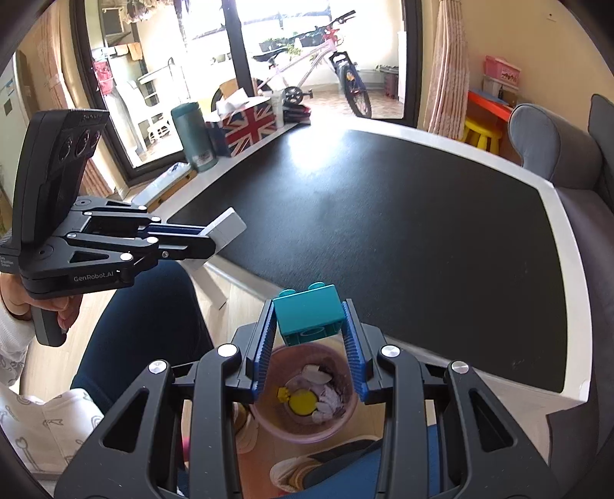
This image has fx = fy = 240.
Depth check: is the pink bin at (288, 361) closer to or farther from the camera than the bicycle is? Answer closer or farther. -> Closer.
To bring the teal canister to the bicycle, is the motion to the right or to the left in the image? -> Right.
From the camera's view, to reach the Union Jack box at (250, 123), which way must the bicycle travel horizontally? -> Left.
Is the teal toy brick at (312, 314) less than 2 centimetres wide? Return a boolean. -> False
To be placed on the teal toy brick at (312, 314), does the bicycle have to go down or up in the frame? -> Down.
The pink bin at (288, 361) is the goal: which vertical direction on screen gets the bicycle there? -> Down.
